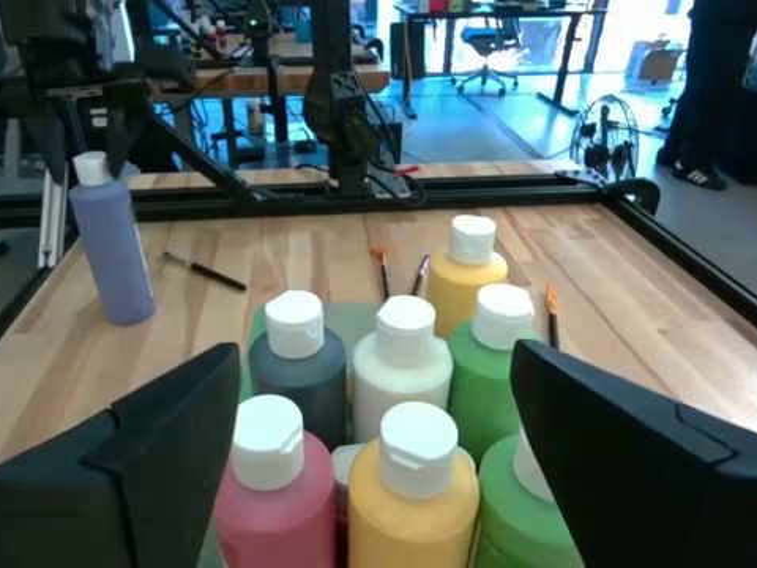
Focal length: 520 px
Q: If the camera faces along -z, as in OpenGL, which would have the smaller z coordinate, the yellow bottle located at [413, 483] or the lavender-blue bottle located at [98, 198]?
A: The lavender-blue bottle.
Q: From the viewpoint of someone looking back toward the camera, is the yellow bottle located at [413, 483] left of the lavender-blue bottle located at [98, 198]?
A: Yes.
Q: Would it be wrong to say the gripper is to the right of the lavender-blue bottle located at [98, 198] in the wrist camera image?
A: No.
Q: If the yellow bottle located at [413, 483] were moved to exactly where the lavender-blue bottle located at [98, 198] is, would it look bigger in the photo?
A: No.
Q: Taking the top-left corner as the origin, which would have the maximum y pixel coordinate, the yellow bottle located at [413, 483] or the lavender-blue bottle located at [98, 198]?
A: The yellow bottle.
